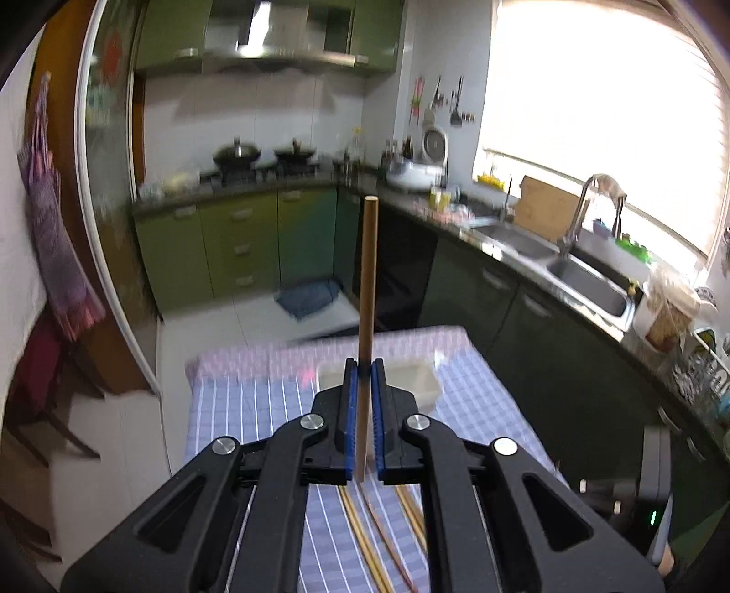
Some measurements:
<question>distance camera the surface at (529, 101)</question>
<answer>101.0 cm</answer>
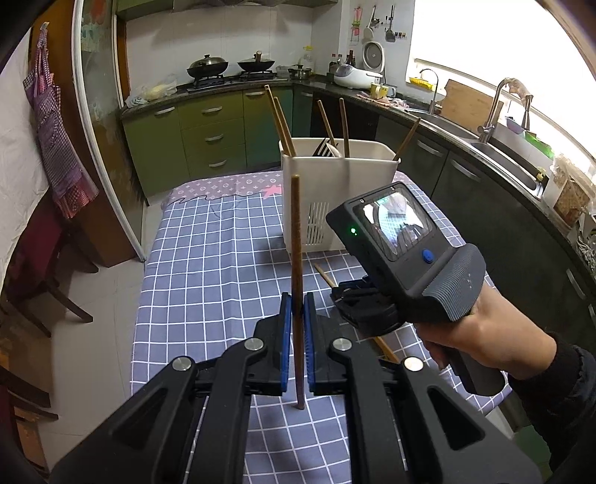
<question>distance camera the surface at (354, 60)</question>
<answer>140.9 cm</answer>
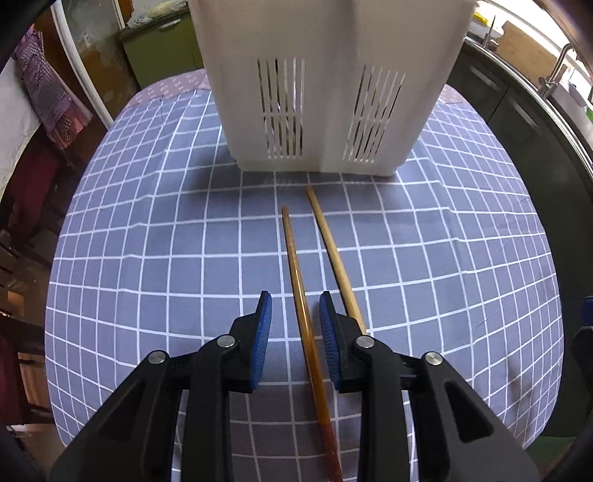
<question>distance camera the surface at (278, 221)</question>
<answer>15.9 cm</answer>
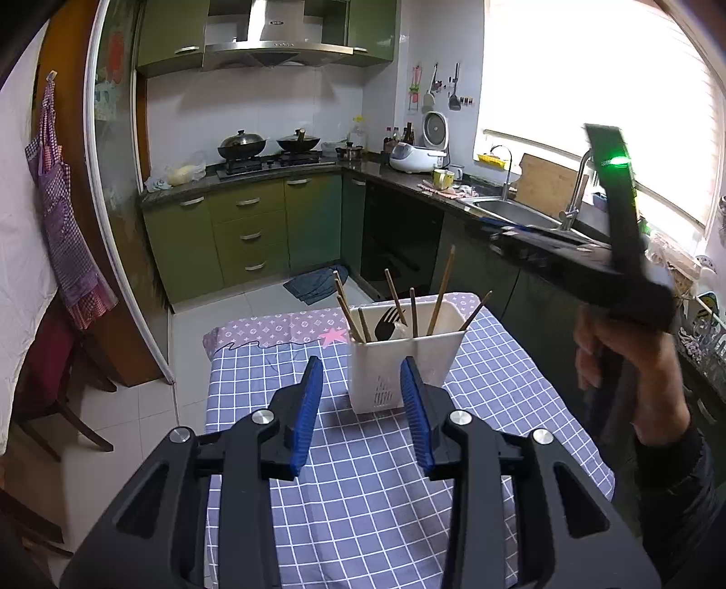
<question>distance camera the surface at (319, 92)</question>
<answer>179.2 cm</answer>
